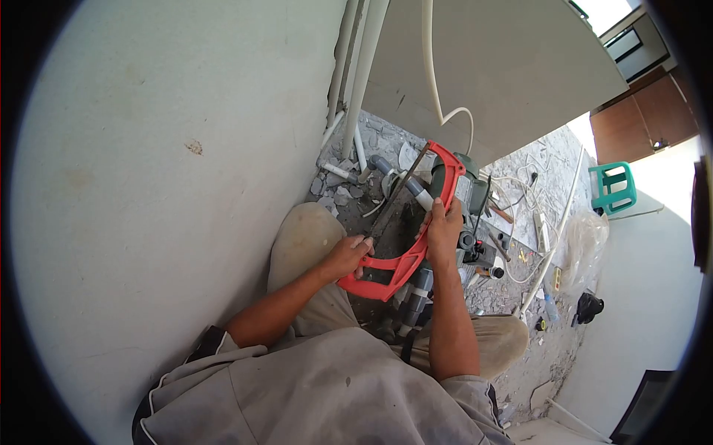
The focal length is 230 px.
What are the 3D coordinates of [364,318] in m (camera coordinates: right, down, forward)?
(0.015, 0.381, 0.777)

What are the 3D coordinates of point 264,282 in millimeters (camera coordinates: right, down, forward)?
(-255, 179, 550)

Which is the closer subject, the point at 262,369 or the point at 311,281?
the point at 262,369

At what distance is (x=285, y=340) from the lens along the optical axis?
38.5 centimetres

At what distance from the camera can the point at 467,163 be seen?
62.7 cm

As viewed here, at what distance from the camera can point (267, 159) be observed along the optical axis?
299 mm

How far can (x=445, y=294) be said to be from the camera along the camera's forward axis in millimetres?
371

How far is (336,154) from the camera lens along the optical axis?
0.806m

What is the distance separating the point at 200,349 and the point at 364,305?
63.9cm

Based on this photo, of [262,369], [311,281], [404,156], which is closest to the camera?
[262,369]

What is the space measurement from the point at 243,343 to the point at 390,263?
32.7cm

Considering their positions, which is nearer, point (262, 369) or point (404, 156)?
point (262, 369)

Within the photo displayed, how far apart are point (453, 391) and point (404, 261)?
0.275 metres

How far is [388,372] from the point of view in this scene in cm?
24.3

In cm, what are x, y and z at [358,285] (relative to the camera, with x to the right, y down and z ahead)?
(-0.5, 15.5, 48.4)

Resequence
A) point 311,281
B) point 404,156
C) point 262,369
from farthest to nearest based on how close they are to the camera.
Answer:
point 404,156 → point 311,281 → point 262,369

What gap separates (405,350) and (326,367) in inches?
11.16

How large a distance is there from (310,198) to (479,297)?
81.8 cm

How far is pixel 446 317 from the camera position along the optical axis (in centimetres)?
35.3

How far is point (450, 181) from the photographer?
45.8 centimetres

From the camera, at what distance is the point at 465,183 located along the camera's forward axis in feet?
2.041

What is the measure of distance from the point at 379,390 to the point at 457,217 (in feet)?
1.091
